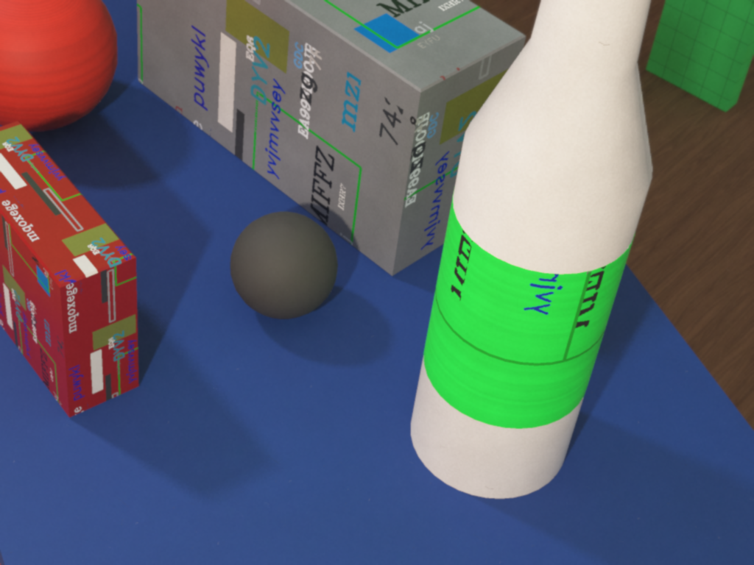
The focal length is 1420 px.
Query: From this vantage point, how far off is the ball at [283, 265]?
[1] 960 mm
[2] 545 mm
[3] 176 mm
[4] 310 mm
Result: [2]
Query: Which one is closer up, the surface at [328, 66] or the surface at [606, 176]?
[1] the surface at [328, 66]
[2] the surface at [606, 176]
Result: [2]
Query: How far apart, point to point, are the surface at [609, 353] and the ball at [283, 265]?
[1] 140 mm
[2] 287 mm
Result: [1]
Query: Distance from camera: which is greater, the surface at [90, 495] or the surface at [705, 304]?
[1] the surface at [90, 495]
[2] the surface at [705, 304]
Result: [2]
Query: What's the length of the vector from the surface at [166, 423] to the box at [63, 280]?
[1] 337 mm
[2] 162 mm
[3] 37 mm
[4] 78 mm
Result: [4]
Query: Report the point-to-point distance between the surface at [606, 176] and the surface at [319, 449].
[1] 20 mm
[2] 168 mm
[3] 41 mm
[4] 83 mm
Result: [2]
